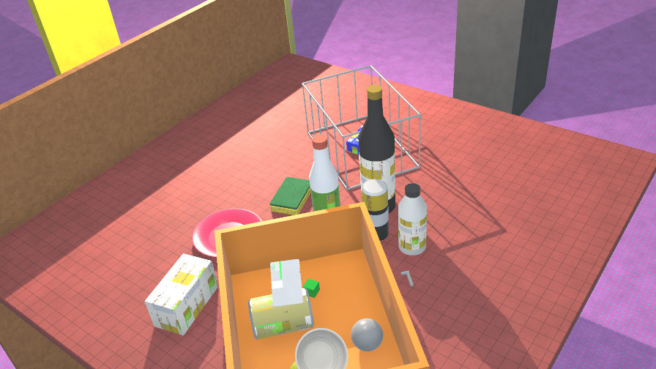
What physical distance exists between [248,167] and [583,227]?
79.2 centimetres

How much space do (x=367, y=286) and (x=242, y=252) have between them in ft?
0.846

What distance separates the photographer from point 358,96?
181.1 cm

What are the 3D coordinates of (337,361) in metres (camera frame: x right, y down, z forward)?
(0.015, 0.287, 1.018)

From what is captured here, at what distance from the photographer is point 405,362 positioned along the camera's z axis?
106.1 centimetres

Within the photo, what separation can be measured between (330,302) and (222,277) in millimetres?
220

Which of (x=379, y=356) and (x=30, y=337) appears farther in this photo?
(x=30, y=337)

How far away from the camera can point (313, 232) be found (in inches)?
49.51

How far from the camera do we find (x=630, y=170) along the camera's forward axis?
144.9 centimetres

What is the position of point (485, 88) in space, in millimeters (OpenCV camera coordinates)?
(668, -407, 2668)

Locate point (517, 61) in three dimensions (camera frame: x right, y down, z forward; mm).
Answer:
(759, -493, 2505)

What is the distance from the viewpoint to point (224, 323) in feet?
3.391

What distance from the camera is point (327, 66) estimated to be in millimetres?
1967

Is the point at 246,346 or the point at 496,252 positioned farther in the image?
the point at 496,252

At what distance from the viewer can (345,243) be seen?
1293 millimetres

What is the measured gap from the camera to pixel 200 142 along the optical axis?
66.37 inches

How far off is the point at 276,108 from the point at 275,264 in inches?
29.01

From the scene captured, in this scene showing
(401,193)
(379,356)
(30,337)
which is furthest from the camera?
(30,337)

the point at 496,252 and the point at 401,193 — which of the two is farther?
the point at 401,193

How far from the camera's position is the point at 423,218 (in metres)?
1.239

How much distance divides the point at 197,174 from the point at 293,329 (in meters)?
0.593

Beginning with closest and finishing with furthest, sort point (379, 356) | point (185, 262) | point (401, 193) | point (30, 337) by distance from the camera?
point (379, 356), point (185, 262), point (401, 193), point (30, 337)

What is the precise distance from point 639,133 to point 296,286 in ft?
6.650
